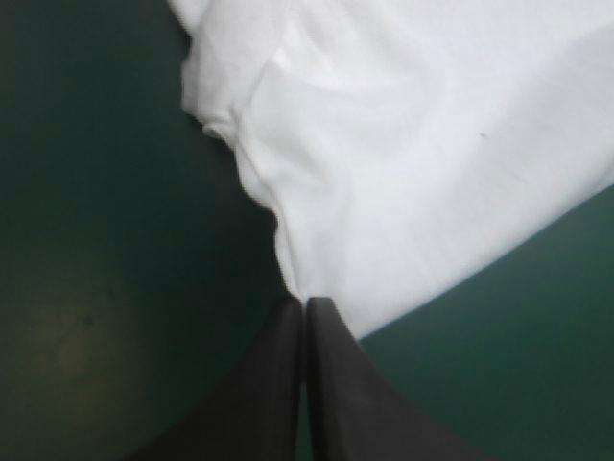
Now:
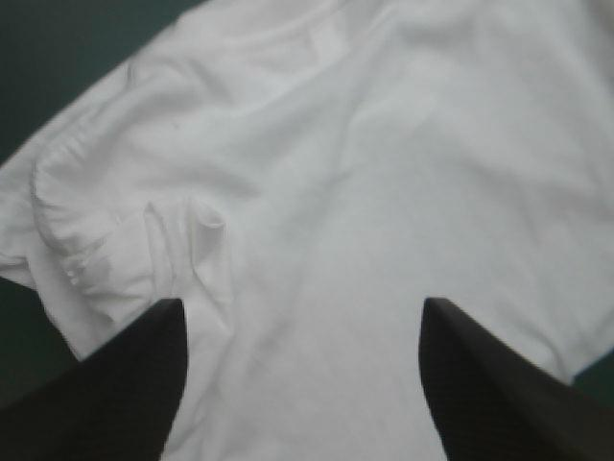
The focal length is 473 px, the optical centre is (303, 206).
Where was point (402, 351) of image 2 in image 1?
out of view
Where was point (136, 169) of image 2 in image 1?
out of view
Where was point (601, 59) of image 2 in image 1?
out of view
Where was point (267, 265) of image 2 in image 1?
[581, 154]
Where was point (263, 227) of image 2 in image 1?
[592, 104]
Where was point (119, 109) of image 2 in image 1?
out of view
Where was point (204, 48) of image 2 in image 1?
out of view
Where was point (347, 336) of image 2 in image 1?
out of view
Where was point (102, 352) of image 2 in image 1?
on the gripper
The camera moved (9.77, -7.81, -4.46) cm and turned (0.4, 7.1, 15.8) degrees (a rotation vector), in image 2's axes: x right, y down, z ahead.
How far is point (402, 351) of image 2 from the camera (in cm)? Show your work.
Match in image 1: out of view, so can't triangulate
Estimated depth: about 27.2 cm
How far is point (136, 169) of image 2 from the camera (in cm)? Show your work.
Match in image 1: out of view, so can't triangulate
Estimated depth: about 22.7 cm
